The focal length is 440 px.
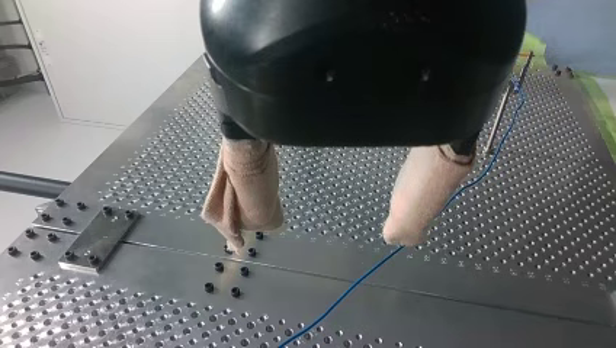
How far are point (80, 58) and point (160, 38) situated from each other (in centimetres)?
38.5

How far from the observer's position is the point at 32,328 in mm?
446

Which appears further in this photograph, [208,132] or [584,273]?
[208,132]

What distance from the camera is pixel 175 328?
45.4 centimetres

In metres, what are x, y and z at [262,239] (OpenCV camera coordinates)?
(-0.064, 0.066, 0.557)

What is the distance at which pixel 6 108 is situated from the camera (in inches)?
83.65

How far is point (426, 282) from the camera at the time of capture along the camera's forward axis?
1.691 feet

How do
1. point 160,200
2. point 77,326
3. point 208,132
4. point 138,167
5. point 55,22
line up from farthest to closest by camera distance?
point 55,22, point 208,132, point 138,167, point 160,200, point 77,326

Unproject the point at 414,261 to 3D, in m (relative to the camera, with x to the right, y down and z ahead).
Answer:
(0.124, 0.091, 0.539)

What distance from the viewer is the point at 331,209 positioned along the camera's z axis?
1.994 feet

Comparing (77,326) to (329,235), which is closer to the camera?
(77,326)

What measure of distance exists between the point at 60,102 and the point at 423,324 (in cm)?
196.7

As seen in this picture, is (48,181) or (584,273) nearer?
(584,273)

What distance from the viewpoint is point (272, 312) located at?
0.474m

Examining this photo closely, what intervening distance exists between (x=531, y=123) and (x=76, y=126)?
1.914 metres

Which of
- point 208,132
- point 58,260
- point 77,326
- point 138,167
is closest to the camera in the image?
point 77,326

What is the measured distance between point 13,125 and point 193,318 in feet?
6.620

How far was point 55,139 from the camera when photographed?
75.90 inches

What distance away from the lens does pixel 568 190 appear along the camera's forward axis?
2.152ft

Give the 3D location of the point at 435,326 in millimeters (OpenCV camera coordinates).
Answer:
(129, 148, 468)

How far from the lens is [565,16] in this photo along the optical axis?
3.911ft

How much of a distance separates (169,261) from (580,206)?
0.564 metres

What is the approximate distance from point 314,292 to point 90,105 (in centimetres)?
177.2
